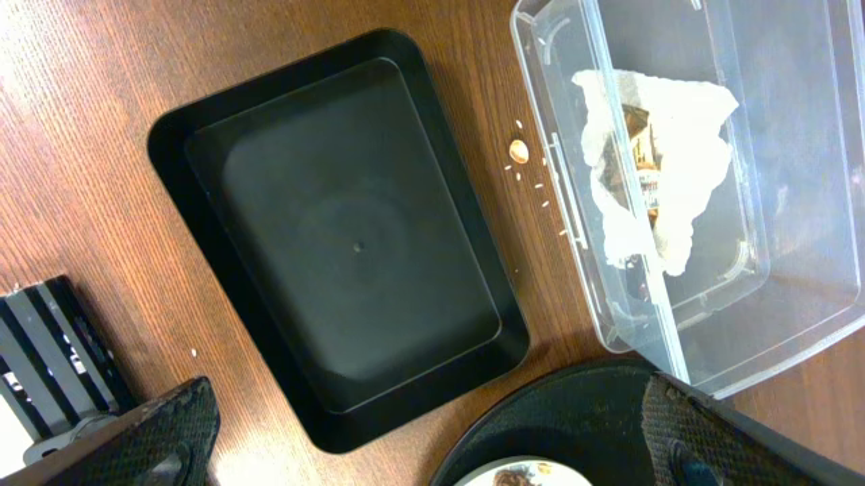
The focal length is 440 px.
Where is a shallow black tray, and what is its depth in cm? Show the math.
Position in the image: (307, 162)
Edge pixels: (272, 73), (409, 419)
Apparent size = sqrt((409 - 272)^2 + (419 - 73)^2) = 372 px
Physical size: about 28.1 cm
Depth = focal length * physical size / apparent size = 440 * 28.1 / 372 = 33.2 cm
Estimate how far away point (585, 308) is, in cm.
40.3
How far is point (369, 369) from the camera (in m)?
0.367
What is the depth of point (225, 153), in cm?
31.5
